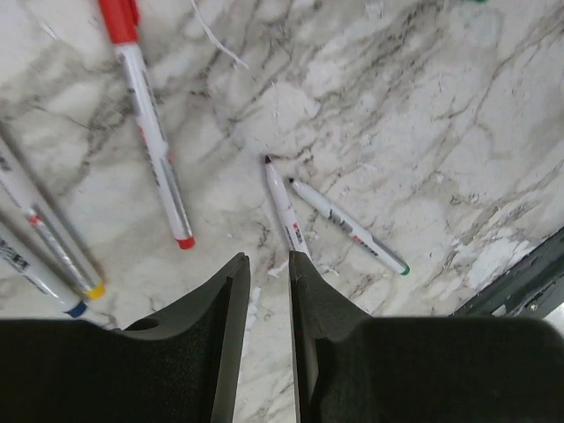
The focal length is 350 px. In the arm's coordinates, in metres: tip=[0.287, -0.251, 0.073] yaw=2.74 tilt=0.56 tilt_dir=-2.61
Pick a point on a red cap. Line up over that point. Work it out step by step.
Red cap: at (120, 13)
Where the gripper would land: (236, 209)
Offset right in the image ≈ -0.043 m
Offset up in the image ≈ 0.095 m
Image right, in the arm's axes = (cos(yaw), sin(yaw)) = (cos(2.74), sin(2.74)) = (-0.920, 0.391)
Image up, in the arm's axes = (-sin(yaw), cos(yaw)) = (-0.391, -0.920)
Move = offset right × image right + offset up × image up = -0.043 × (-0.920, 0.391) + 0.095 × (-0.391, -0.920) = (0.002, -0.104) m
New position = tip + move = (0.287, -0.251) + (0.002, -0.104) = (0.289, -0.355) m
Distance to move = √(0.002² + (-0.104)²) = 0.104 m
Already lined up (within 0.02 m)? 0.104 ≥ 0.02, so no
